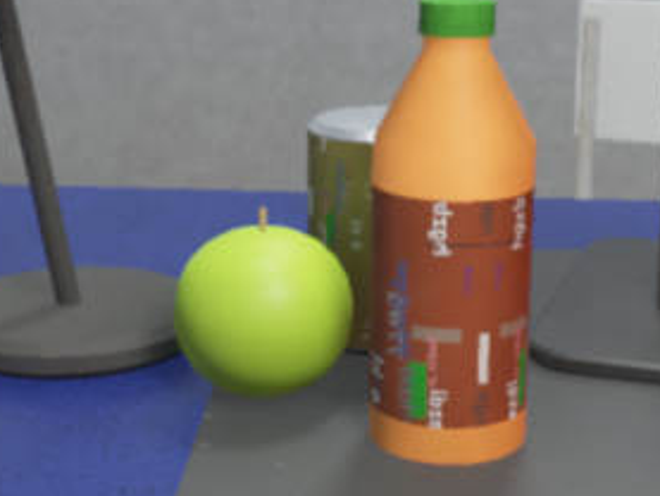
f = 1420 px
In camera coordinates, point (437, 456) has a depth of 22.3 in.
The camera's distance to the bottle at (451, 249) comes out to 21.3 in.
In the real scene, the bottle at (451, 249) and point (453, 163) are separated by 1.3 in, point to point.
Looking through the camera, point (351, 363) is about 26.6 in away.
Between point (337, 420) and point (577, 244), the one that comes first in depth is point (337, 420).
